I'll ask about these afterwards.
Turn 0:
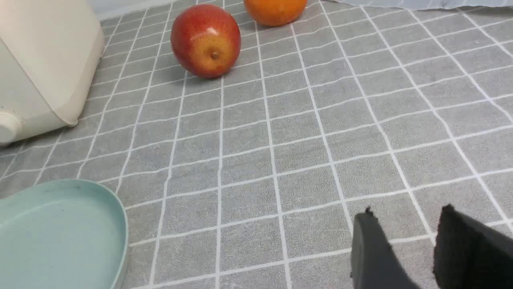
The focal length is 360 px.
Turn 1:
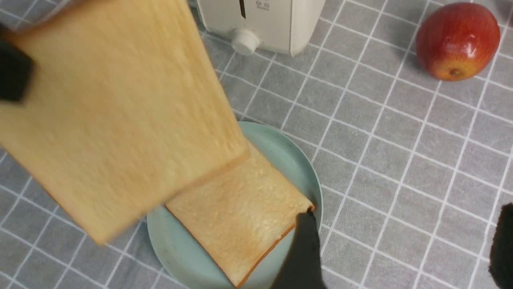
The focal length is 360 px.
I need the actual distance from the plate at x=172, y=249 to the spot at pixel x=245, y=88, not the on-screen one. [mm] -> 202
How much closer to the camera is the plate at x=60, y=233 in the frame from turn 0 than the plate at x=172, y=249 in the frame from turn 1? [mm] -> 81
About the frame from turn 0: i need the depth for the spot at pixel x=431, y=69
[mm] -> 355
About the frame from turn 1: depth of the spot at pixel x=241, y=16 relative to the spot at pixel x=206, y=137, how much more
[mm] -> 142
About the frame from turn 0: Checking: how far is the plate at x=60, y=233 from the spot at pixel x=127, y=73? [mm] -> 258
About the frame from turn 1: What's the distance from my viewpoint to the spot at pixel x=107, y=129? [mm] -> 220
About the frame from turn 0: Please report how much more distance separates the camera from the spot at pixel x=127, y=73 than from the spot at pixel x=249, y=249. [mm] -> 238
